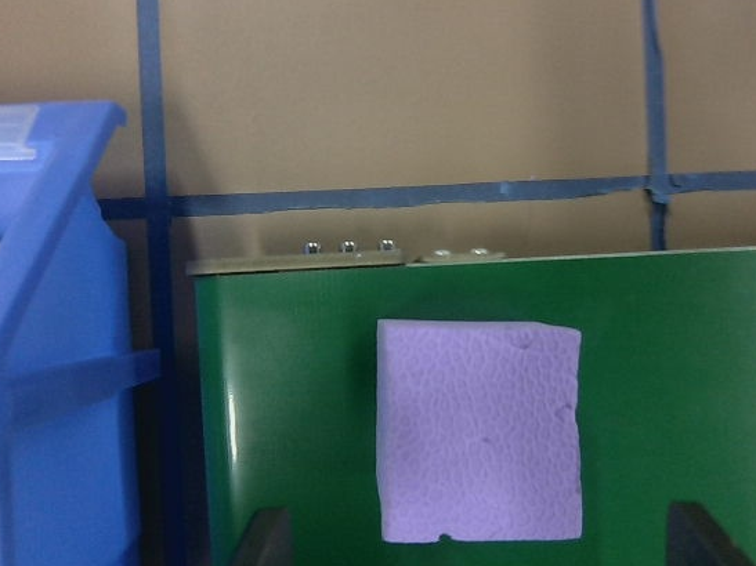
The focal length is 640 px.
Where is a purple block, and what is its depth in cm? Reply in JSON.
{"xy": [478, 431], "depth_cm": 21.5}
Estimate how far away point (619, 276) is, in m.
0.239
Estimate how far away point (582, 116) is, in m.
0.309
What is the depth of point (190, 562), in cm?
29.4
